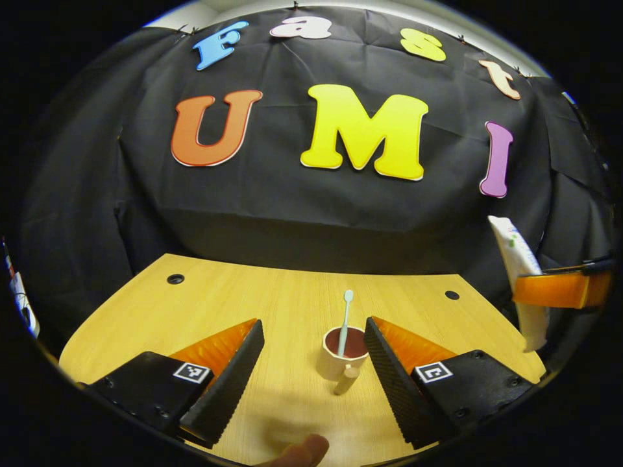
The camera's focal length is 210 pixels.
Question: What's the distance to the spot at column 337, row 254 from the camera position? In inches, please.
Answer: 22.5 inches

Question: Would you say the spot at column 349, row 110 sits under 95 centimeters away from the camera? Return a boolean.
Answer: true

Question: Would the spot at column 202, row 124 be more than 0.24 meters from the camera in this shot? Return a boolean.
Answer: true

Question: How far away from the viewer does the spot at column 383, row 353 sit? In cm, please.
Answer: 9.3 centimeters

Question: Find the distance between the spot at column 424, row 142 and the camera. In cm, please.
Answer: 46.2 centimeters

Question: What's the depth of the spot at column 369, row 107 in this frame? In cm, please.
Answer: 45.3 centimeters

